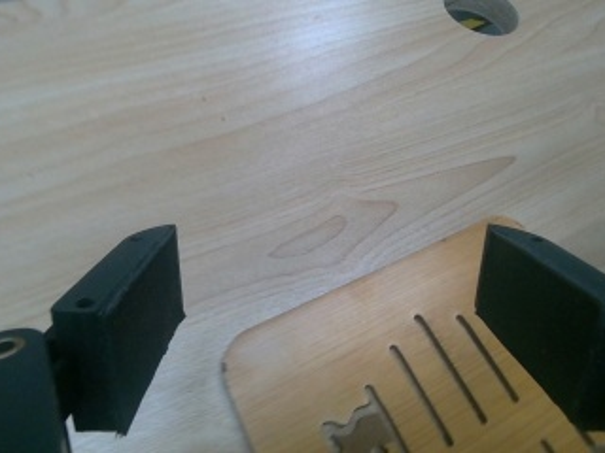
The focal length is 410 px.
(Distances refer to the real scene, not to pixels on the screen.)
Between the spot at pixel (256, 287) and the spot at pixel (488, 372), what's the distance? About 0.09 metres
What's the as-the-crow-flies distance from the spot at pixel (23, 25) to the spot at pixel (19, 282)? About 0.14 metres
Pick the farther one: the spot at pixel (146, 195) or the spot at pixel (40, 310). The spot at pixel (146, 195)
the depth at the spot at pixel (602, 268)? About 0.18 metres
